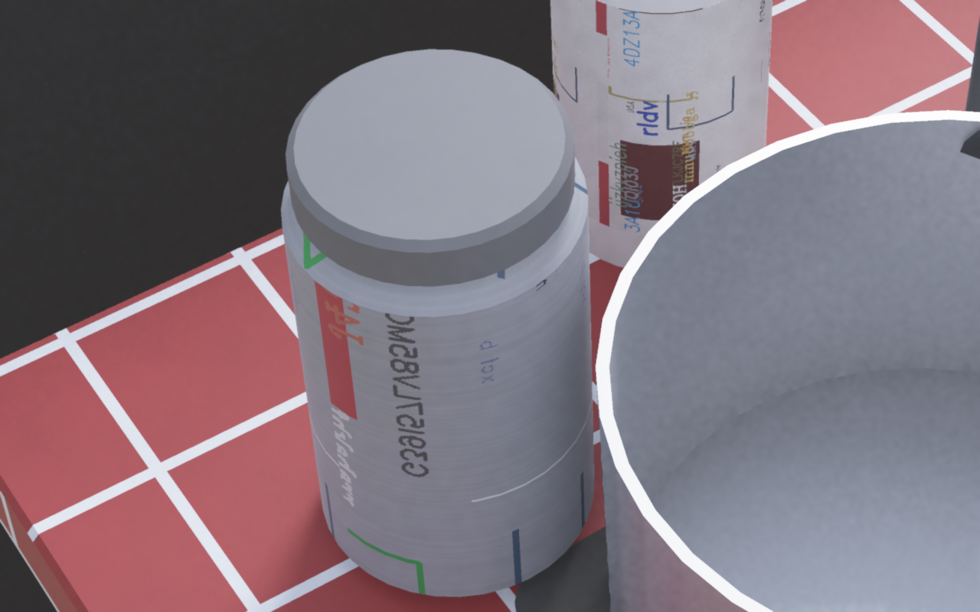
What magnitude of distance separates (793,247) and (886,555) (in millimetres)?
82

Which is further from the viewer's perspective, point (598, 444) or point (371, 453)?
point (598, 444)

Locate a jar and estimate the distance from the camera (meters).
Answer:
[443,318], 0.602 meters

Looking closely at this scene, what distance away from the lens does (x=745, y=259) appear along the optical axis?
2.220 feet

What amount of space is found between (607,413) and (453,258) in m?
0.050

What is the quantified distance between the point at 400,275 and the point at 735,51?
0.152 meters

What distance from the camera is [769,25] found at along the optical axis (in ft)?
2.363

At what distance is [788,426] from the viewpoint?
0.716m

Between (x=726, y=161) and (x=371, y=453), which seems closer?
(x=371, y=453)

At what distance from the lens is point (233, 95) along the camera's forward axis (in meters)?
0.948

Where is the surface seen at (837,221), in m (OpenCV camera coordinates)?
(0.089, -0.022, 0.683)

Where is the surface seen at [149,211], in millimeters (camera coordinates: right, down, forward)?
(-122, -34, 962)

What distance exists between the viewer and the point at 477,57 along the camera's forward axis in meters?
0.629

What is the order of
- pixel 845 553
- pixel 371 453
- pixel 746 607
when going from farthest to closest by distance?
pixel 845 553
pixel 371 453
pixel 746 607

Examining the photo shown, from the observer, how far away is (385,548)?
672 mm

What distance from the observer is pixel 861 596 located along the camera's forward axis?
677 millimetres

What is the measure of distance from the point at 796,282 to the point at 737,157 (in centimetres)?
5.8

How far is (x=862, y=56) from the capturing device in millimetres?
818
